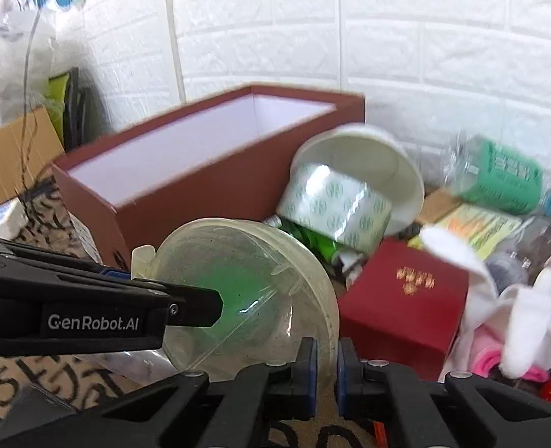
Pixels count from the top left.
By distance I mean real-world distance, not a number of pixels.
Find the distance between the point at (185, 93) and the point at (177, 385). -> They're about 65.2 centimetres apart.
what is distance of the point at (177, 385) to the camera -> I'd say 8.2 centimetres.
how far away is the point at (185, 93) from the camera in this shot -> Somewhere near 65.6 centimetres.
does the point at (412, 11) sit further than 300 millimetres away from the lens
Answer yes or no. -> yes
